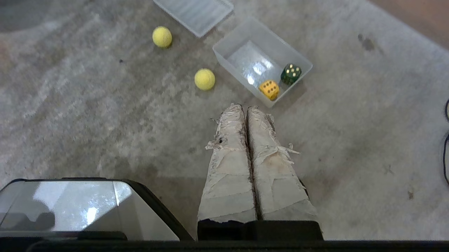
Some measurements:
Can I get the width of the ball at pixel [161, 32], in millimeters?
65 millimeters
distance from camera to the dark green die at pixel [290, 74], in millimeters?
690 millimeters
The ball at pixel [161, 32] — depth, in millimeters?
752 millimeters
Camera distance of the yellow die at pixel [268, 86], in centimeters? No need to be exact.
68 centimeters
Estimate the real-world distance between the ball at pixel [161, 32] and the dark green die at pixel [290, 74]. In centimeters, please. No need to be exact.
44 centimeters
